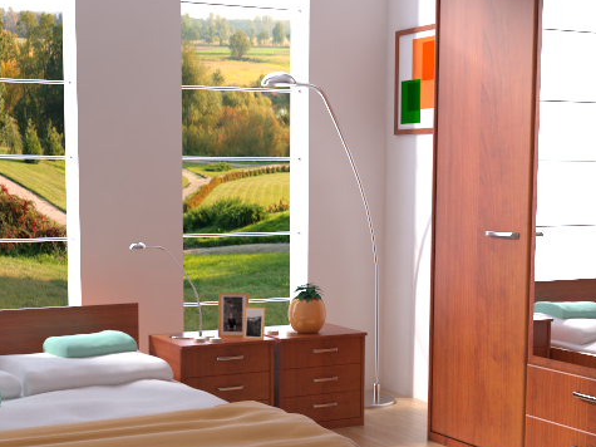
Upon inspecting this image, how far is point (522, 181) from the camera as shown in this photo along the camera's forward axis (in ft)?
13.8

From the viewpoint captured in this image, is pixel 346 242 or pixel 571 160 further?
pixel 346 242

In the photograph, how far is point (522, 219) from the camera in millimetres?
4202

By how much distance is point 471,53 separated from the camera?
4467mm

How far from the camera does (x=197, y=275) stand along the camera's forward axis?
7.39 meters

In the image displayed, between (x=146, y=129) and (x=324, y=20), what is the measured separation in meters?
1.10

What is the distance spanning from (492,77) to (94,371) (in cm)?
191

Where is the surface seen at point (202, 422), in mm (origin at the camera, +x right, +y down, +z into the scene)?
(-305, 635, 3512)

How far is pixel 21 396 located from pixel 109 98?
1.56 m

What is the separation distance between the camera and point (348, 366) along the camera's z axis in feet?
16.3

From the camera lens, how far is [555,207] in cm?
404

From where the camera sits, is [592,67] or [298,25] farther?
[298,25]

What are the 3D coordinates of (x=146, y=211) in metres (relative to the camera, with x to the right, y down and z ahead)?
(-0.71, -0.05, 5.22)

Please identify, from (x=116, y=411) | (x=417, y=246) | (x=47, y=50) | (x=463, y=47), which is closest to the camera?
(x=116, y=411)

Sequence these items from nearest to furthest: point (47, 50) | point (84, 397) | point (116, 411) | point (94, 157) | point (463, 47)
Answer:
point (116, 411) → point (84, 397) → point (463, 47) → point (94, 157) → point (47, 50)

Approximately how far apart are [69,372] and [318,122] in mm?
2026

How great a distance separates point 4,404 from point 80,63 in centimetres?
176

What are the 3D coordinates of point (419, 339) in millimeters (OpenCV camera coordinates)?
(612, 585, 5596)

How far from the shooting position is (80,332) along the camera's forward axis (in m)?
4.83

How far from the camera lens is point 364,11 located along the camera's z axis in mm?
5748

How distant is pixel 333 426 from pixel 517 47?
183 cm

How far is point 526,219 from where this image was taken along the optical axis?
4185 millimetres
